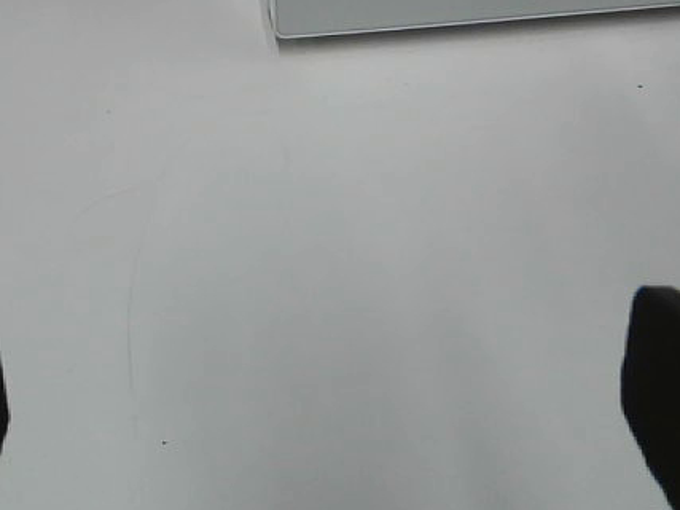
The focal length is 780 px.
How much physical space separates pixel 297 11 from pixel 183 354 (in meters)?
0.231

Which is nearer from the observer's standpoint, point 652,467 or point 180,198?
point 652,467

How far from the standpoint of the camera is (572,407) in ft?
1.281

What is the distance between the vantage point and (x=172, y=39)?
0.530m

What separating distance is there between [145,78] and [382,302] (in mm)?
224

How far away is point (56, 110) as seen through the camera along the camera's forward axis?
1.599ft

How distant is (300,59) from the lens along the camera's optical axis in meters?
0.521

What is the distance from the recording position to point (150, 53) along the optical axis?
1.708 ft

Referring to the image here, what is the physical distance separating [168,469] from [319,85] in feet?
0.852

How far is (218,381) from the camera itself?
1.279 feet

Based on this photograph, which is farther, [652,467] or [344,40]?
[344,40]

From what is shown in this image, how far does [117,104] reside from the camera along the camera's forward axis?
1.616ft

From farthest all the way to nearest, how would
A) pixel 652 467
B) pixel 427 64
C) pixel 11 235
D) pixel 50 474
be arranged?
pixel 427 64, pixel 11 235, pixel 50 474, pixel 652 467

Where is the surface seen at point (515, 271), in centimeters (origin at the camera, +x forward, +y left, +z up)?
(43.2, -9.5, -0.9)

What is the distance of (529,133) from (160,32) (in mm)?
259

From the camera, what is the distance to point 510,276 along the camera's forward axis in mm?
430

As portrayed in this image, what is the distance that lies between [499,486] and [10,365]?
0.238 m

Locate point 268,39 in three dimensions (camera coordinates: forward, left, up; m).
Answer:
(0.533, 0.050, 0.150)

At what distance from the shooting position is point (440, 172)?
0.469 m

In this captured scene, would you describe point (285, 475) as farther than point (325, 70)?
No

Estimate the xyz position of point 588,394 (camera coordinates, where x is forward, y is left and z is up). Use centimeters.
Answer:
(39.4, -12.0, -6.6)

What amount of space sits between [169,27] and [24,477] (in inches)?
12.28

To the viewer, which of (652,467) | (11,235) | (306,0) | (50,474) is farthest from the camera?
(306,0)
